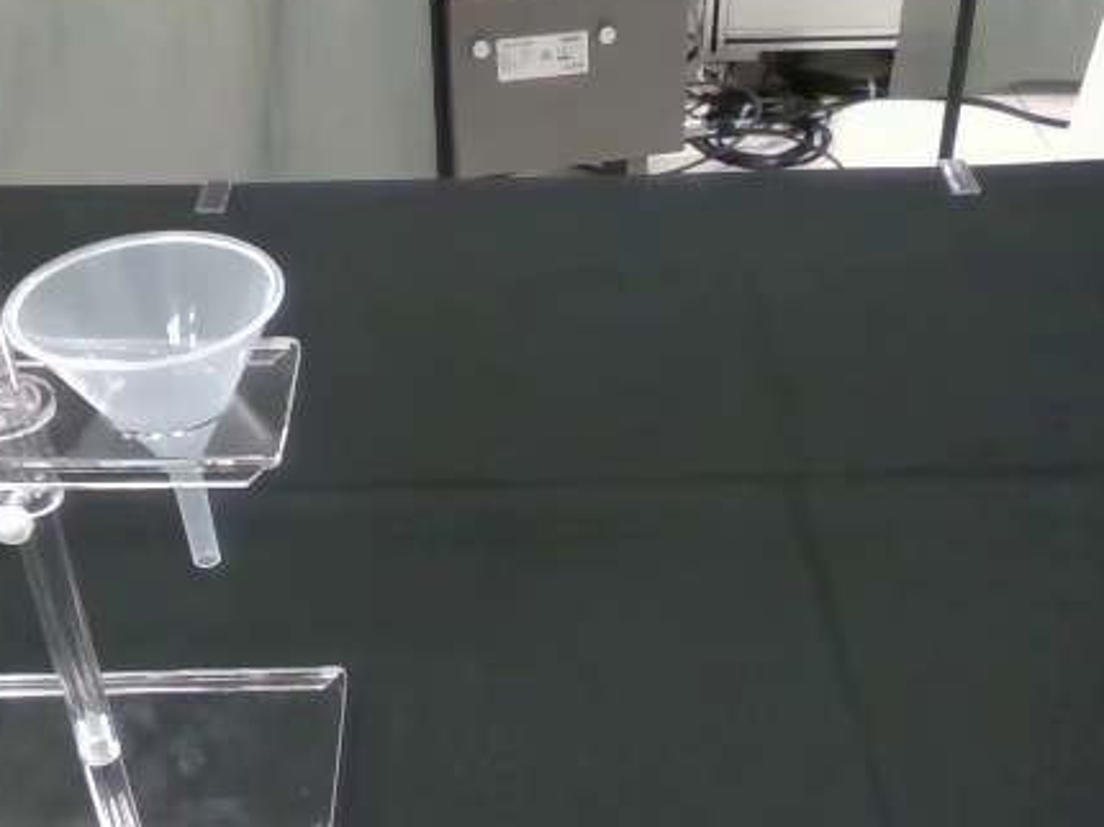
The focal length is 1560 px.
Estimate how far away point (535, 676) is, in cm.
70.0
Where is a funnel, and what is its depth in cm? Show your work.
Position in the image: (147, 332)
Endpoints: (54, 261), (242, 372)
Size in pixels = sqrt((242 - 54)^2 + (372 - 261)^2) = 218 px
Physical size ≈ 7.5 cm
Distance from the camera = focal length * physical size / size in pixels = 1560 * 7.5 / 218 = 53.7 cm
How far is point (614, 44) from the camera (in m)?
1.864
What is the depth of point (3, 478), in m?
0.519
